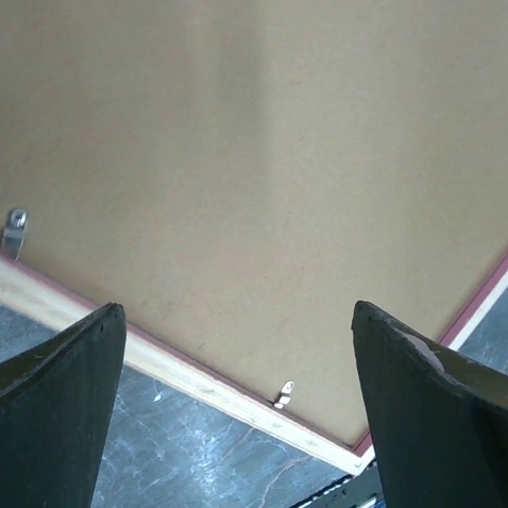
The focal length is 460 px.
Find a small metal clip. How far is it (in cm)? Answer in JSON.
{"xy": [15, 226], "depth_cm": 19.4}
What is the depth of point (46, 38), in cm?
17.6
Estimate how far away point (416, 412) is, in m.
0.09
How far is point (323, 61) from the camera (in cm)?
23.5
